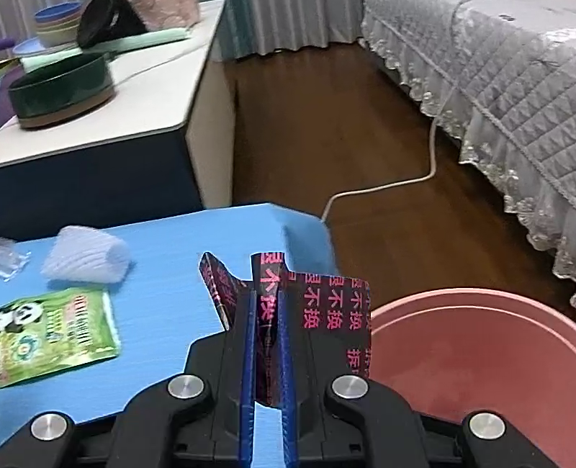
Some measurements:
Tell me the distance from the camera to the spot at (105, 186). Tell me briefly.
Maybe 43.0 cm.
Is the spot at (132, 126) farther from the camera than the spot at (133, 350)? True or false?
True.
In terms of distance to the camera, which is greater: the spot at (549, 443) or the spot at (128, 37)? Tell me briefly.
The spot at (128, 37) is more distant.
